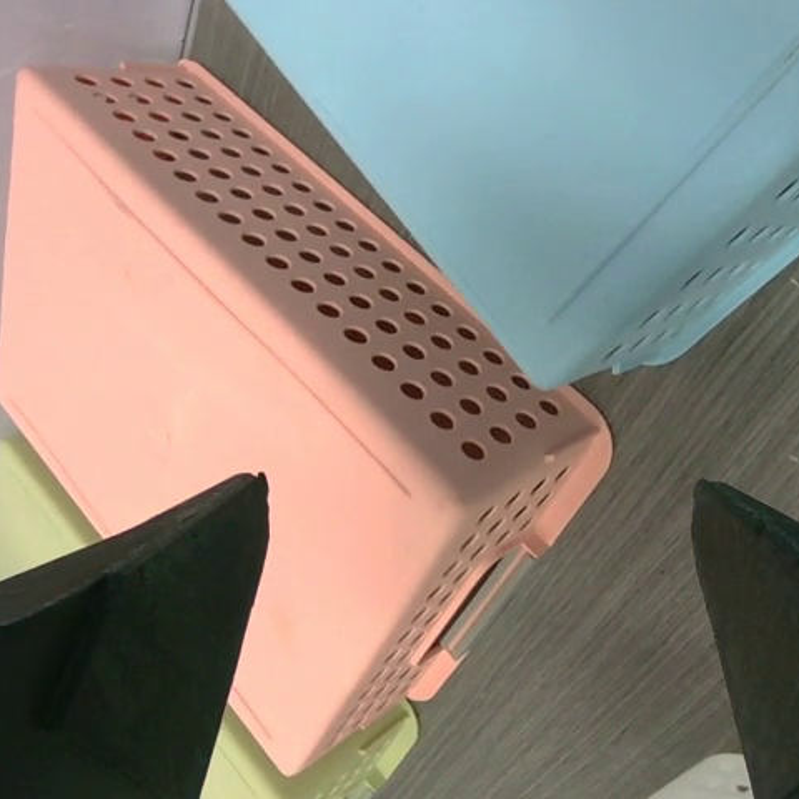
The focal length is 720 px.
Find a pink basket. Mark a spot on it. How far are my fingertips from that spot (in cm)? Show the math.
Where the fingertips would meet: at (478, 490), depth: about 14.9 cm
Pink basket: at (238, 337), depth: about 25.2 cm
Ahead = object depth - fingertip depth = 25.2 - 14.9 = 10.3 cm
Right of the fingertips: about -8.6 cm
Down from the fingertips: about -4.1 cm
Total distance = sqrt(ahead^2 + right^2 + down^2) = sqrt(10.3^2 + (-8.6)^2 + (-4.1)^2) = 14.0 cm
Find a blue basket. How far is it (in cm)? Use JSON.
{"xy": [616, 150], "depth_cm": 15.7}
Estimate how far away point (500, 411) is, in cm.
25.2
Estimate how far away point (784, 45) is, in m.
0.13
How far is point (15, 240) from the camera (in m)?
0.33
